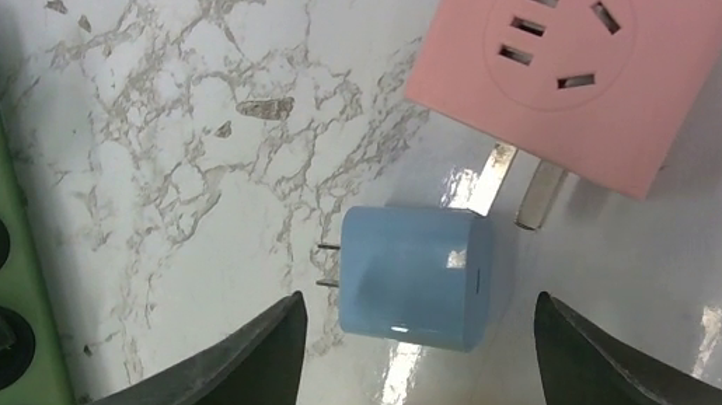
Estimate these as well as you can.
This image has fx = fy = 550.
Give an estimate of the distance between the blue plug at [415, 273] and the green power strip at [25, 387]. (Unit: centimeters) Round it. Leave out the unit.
19
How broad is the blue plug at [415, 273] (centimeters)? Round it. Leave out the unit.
5
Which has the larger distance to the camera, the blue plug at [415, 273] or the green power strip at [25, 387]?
green power strip
